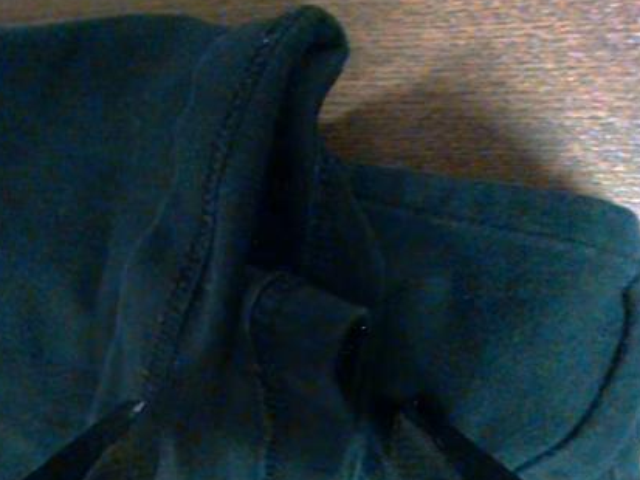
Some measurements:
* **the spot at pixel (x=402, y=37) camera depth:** 110 millimetres
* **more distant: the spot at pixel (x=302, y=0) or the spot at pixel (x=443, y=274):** The spot at pixel (x=302, y=0)
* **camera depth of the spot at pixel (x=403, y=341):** 88 millimetres
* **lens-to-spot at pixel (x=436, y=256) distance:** 90 millimetres
